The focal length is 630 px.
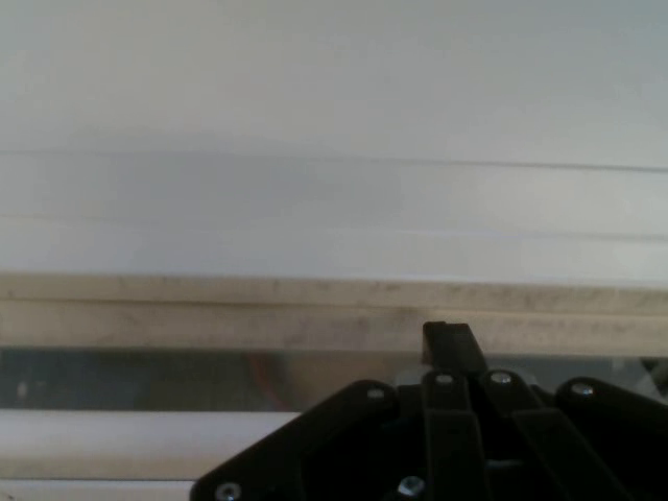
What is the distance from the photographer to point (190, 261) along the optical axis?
0.217 metres

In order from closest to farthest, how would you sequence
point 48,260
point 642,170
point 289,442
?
point 289,442
point 48,260
point 642,170

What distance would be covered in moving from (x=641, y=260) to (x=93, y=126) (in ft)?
0.705

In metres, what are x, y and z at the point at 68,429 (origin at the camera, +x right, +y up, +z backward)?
(-0.082, -0.056, -0.197)

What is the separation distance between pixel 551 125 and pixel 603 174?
31mm

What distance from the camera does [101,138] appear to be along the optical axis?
25.0 cm

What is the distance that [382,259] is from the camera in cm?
22.3

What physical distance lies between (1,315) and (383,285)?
0.136 metres

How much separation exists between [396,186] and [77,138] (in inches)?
4.96

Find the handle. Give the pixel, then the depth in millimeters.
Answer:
(115, 438), 197 millimeters

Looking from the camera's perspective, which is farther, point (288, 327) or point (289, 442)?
point (288, 327)

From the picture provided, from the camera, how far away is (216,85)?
10.65 inches

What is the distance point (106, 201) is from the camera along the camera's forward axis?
9.16 inches

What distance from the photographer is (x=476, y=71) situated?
0.285 m

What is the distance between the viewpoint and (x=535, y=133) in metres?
0.268

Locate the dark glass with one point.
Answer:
[125, 377]

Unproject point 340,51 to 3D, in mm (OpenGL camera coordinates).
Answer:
(3, 90, -286)

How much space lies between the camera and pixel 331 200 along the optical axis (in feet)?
0.790
